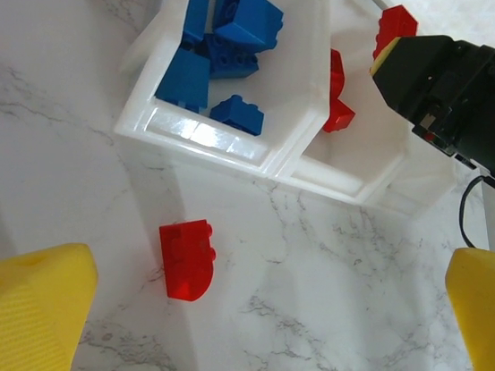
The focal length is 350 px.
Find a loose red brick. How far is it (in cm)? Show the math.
Location: (188, 259)
Opposite edges: (184, 223), (194, 301)
Span in the image = √((194 − 184)² + (301 − 223)²) = 79 px
True span ≈ 4.8 cm
Distance from the camera = focal length × true span / span in the image = 350 × 4.8 / 79 = 21.3 cm
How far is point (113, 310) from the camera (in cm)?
20.9
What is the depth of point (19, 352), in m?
0.066
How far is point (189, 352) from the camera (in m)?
0.234
